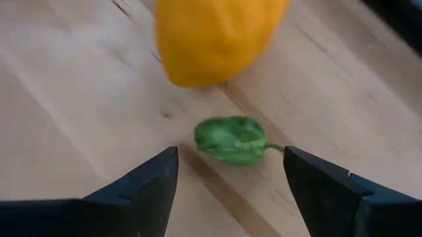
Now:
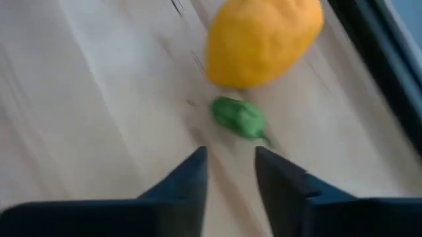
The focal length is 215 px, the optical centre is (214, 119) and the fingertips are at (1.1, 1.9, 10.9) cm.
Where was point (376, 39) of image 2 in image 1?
out of view
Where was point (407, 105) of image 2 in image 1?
out of view
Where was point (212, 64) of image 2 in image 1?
[169, 64]
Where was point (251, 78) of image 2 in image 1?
[224, 67]
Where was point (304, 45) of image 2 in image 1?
[280, 3]
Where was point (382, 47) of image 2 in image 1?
out of view
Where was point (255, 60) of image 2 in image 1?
[220, 43]
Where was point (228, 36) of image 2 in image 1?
[175, 22]
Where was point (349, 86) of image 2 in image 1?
[354, 40]
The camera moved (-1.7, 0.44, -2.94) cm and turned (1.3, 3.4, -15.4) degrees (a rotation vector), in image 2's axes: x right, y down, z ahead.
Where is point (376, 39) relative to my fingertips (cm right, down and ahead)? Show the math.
In image 1: out of view, so can't triangulate
Depth by eye ≈ 15.2 cm
Right of the camera ≈ 11.6 cm
Down from the camera ≈ -5.8 cm
From the fingertips = (right, down, depth) - fingertips = (11.6, -5.8, 15.2) - (1.1, 1.9, 10.9) = (10.5, -7.7, 4.3) cm
Between the fingers? no
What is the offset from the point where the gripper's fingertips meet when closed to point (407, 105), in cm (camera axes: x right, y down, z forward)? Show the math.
In image 1: out of view, so can't triangulate
Depth by eye ≈ 15.1 cm
Right of the camera = (x - centre x) × depth / focal length = (407 - 214) × 15.1 / 215 = 13.6 cm
Down from the camera = (y - centre y) × depth / focal length = (105 - 119) × 15.1 / 215 = -1.0 cm
From the fingertips = (right, down, depth) - fingertips = (13.6, -1.0, 15.1) - (1.1, 1.9, 10.9) = (12.5, -2.9, 4.2) cm
Between the fingers? no
